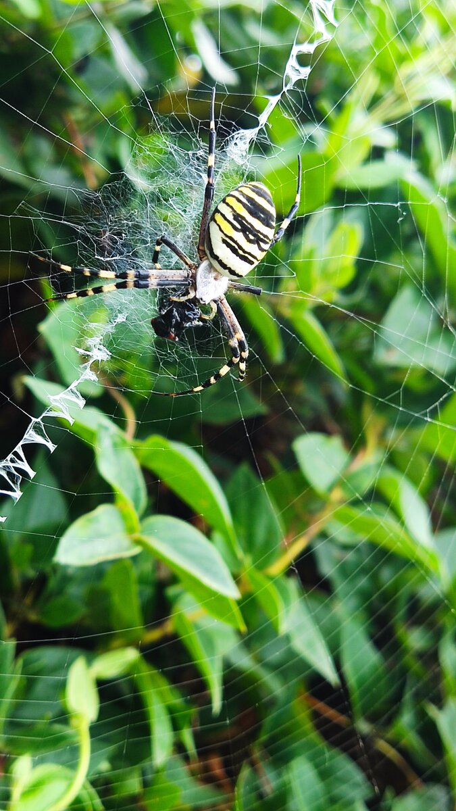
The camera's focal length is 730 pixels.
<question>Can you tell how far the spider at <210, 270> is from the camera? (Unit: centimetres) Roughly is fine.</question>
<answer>10cm</answer>
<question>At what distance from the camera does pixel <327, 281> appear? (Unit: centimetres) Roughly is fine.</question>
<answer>8cm</answer>
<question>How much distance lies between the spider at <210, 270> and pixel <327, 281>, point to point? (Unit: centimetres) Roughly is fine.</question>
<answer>2cm</answer>
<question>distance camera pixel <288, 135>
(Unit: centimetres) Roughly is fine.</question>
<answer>8cm</answer>
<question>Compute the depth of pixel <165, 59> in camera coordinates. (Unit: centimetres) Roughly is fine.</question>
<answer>7cm</answer>
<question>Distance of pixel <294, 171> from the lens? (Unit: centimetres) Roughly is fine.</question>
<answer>8cm</answer>
